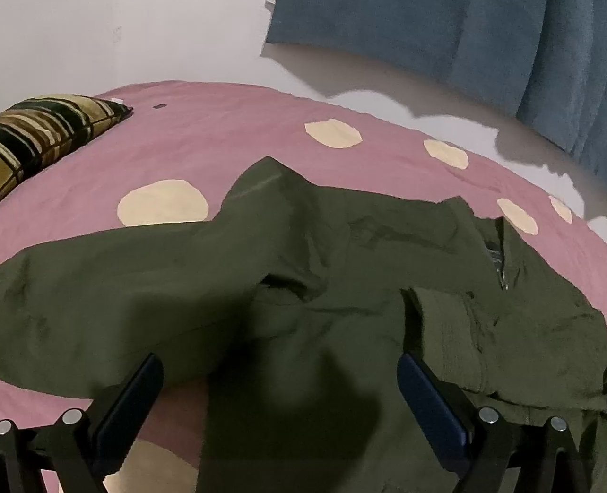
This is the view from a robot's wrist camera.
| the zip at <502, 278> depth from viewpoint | 29.8 cm |
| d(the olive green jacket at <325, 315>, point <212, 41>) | 87.6 cm |
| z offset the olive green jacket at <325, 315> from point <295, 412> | 5.7 cm |
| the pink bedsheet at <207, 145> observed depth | 39.3 cm |
